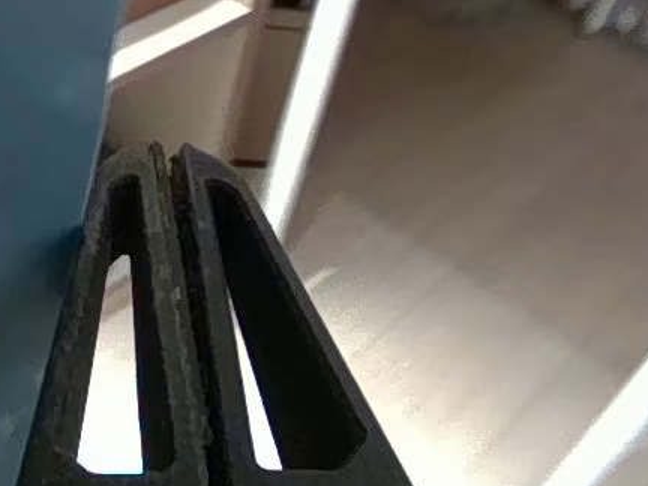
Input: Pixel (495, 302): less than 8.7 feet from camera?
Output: Yep.
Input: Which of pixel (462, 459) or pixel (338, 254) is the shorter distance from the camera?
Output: pixel (462, 459)
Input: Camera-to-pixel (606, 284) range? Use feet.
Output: 5.3
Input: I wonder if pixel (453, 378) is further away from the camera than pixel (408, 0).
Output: Nope.
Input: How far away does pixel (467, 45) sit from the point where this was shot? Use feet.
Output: 6.5
